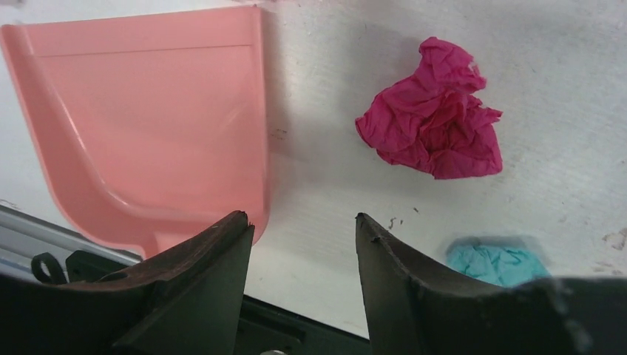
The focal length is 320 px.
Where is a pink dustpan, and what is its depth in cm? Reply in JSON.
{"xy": [140, 86], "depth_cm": 16.5}
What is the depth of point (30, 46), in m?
0.17
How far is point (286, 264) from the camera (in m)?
0.22
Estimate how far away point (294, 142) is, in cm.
17.4
